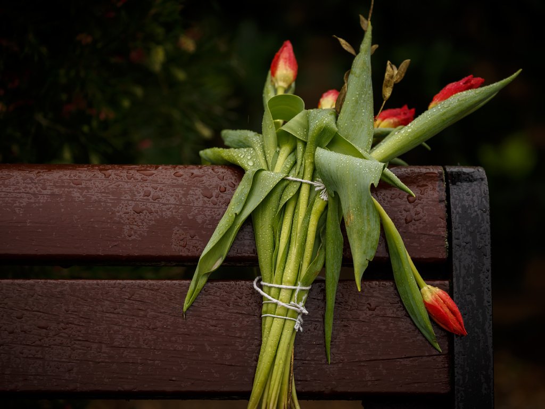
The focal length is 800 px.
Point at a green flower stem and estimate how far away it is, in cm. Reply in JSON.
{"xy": [278, 269], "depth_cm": 72.5}
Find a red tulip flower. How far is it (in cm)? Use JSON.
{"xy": [456, 89], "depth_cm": 77.0}
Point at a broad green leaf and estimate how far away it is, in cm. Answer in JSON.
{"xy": [332, 266], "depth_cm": 71.6}
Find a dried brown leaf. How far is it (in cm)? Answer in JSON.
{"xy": [388, 81], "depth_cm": 77.2}
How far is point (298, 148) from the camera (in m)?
0.75
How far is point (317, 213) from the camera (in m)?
0.73
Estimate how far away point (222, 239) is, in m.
0.73
